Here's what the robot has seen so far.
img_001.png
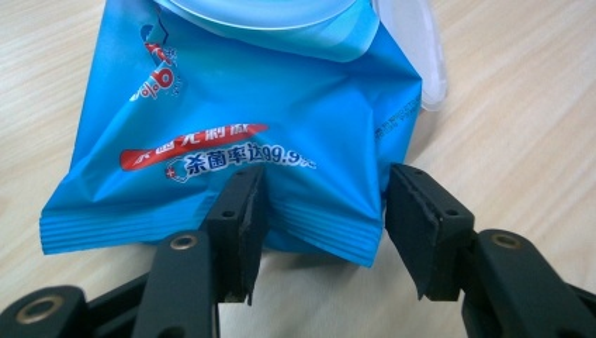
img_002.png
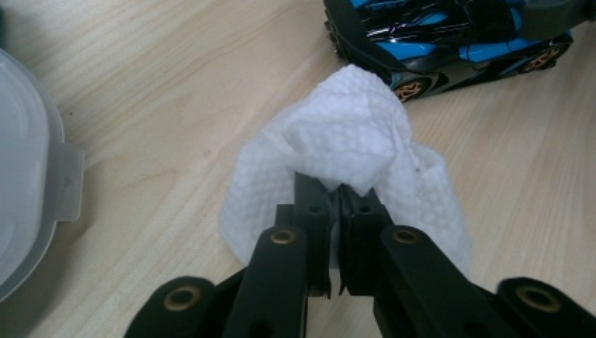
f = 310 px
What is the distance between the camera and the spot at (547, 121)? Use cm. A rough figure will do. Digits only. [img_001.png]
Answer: 15
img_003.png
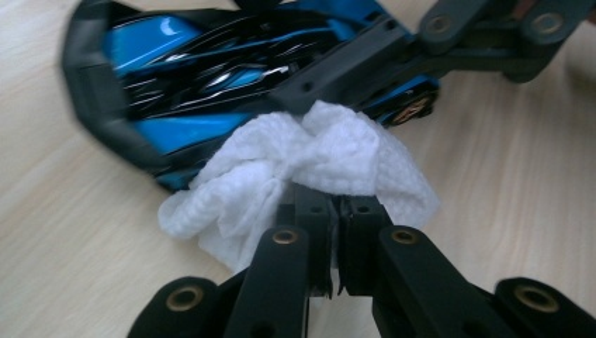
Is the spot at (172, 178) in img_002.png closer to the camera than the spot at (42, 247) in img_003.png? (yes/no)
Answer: No.
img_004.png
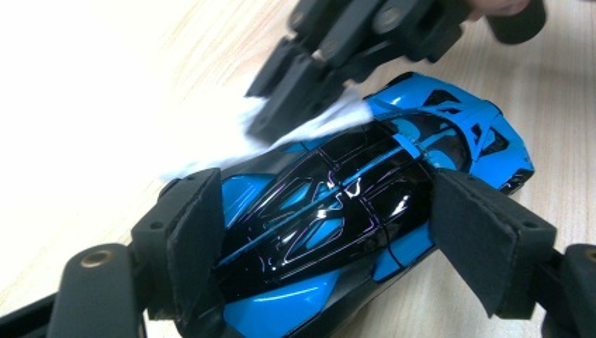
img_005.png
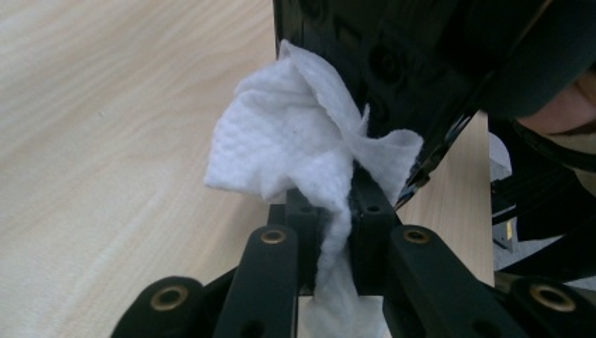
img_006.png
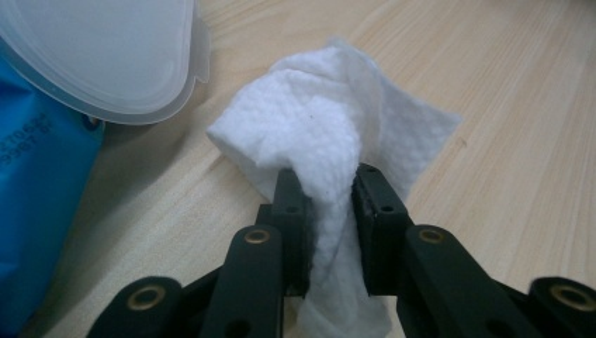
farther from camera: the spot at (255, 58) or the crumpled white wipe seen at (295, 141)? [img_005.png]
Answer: spot at (255, 58)
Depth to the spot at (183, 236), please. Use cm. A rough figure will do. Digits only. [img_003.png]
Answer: 9
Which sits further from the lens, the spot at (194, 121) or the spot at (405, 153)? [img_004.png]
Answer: spot at (194, 121)
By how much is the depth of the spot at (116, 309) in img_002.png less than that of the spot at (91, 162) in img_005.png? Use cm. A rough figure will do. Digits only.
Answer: 5
